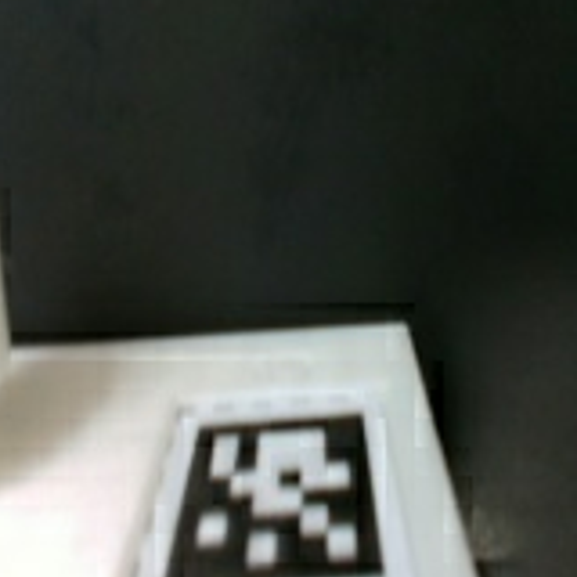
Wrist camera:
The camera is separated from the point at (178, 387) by 7.9cm.
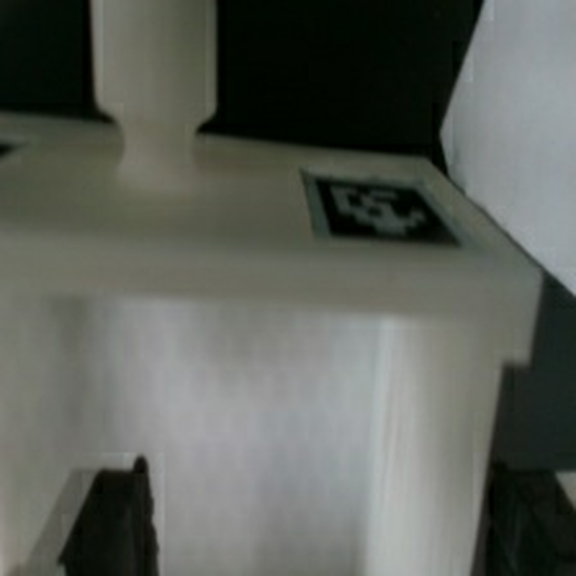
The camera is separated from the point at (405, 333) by 9.4cm.
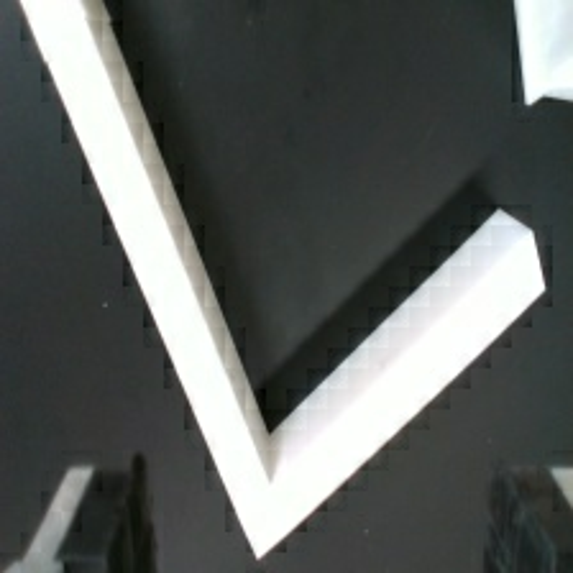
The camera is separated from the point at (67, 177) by 20.8cm.
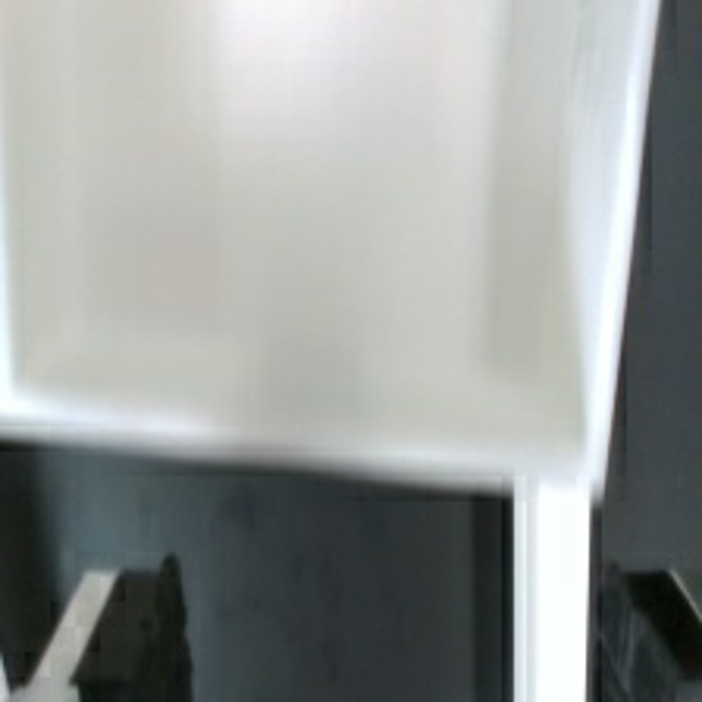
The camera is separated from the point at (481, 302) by 21.5cm.
